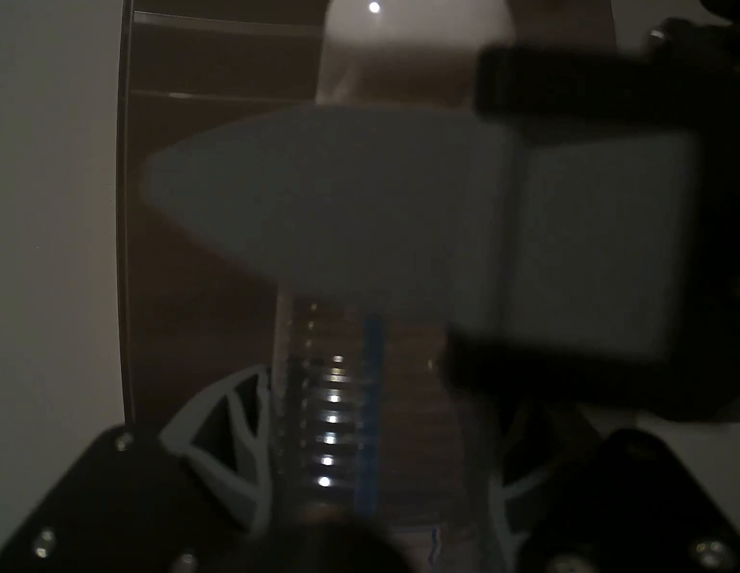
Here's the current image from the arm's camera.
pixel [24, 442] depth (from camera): 273 mm
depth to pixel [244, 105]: 237 mm
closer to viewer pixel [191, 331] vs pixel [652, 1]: pixel [191, 331]
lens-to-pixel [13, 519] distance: 276 mm
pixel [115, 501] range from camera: 69 mm
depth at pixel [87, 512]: 66 mm
